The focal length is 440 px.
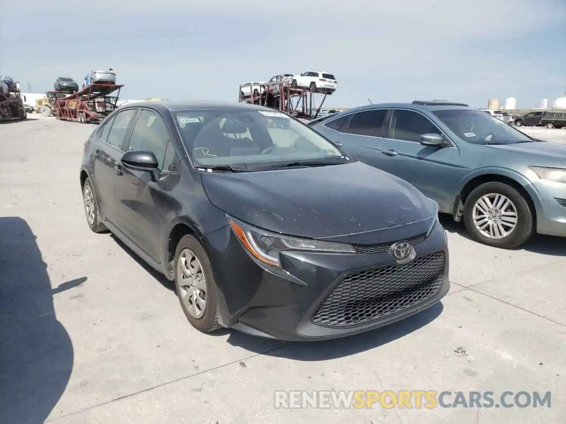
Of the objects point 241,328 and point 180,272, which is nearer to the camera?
point 241,328

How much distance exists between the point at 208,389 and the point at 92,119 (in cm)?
3051

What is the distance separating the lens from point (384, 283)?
2.63 metres

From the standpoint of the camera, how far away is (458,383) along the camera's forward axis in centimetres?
255

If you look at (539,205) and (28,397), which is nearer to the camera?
(28,397)

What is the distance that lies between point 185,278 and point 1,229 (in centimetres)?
356

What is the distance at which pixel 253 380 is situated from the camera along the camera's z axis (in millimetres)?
2557

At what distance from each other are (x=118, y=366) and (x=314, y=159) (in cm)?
213

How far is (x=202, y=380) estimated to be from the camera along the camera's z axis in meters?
2.55

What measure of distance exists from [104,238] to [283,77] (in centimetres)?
2302

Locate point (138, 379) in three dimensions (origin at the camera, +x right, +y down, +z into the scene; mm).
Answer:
(-847, 978, 2559)

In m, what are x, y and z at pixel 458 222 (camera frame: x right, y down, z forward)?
(2.35, 0.14, 5.84)

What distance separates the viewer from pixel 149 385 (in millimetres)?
2504

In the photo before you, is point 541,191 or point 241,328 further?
point 541,191

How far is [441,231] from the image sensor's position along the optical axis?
3.06m

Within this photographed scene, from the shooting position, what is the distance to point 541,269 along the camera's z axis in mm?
4277

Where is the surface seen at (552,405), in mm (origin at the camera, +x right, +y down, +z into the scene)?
(1469, 1055, 2381)

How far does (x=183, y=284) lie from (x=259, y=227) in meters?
0.92

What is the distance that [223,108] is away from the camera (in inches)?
154

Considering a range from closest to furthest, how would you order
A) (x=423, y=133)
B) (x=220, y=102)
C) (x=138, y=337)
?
(x=138, y=337)
(x=220, y=102)
(x=423, y=133)

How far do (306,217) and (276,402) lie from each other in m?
1.04

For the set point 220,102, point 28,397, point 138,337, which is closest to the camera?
point 28,397

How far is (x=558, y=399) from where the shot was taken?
2420mm
